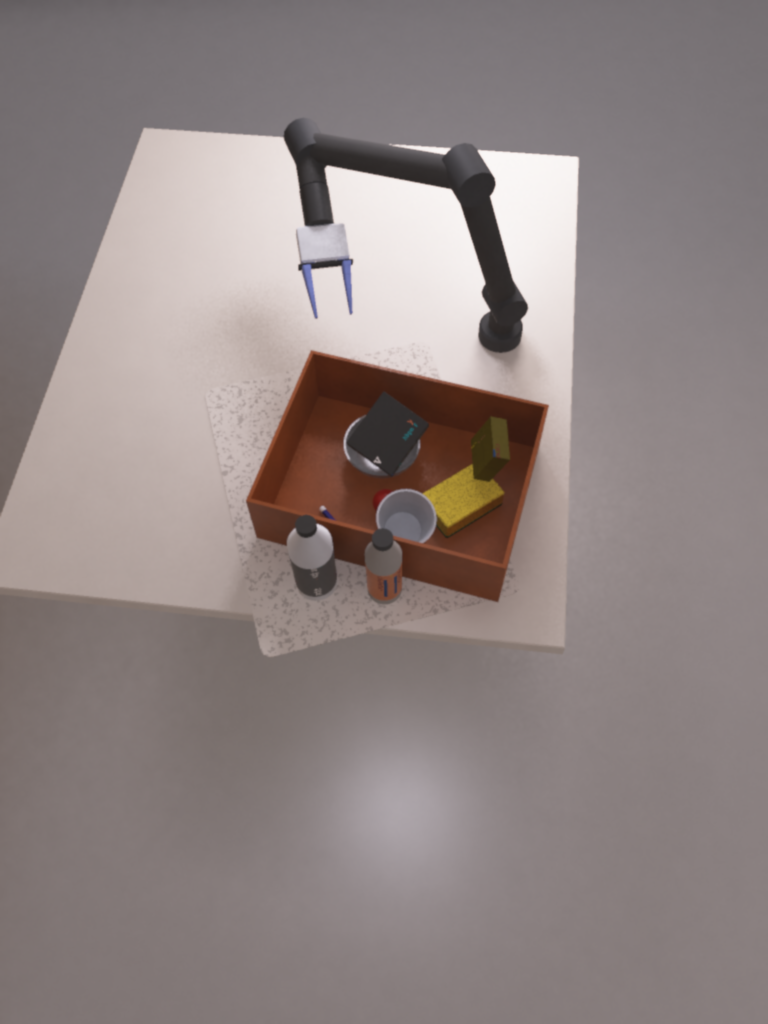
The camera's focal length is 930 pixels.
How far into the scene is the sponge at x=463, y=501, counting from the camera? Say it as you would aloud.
one hundred forty-seven centimetres
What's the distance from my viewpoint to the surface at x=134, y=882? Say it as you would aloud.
one hundred ninety-nine centimetres
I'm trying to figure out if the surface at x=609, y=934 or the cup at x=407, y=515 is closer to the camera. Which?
the cup at x=407, y=515
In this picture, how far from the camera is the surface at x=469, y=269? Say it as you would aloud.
one hundred seventy-eight centimetres
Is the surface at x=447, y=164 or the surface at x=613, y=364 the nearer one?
the surface at x=447, y=164
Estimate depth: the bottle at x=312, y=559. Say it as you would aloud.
one hundred thirty-two centimetres
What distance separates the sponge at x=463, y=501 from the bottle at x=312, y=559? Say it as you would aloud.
twenty-nine centimetres
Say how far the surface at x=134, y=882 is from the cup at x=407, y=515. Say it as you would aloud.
one hundred ten centimetres
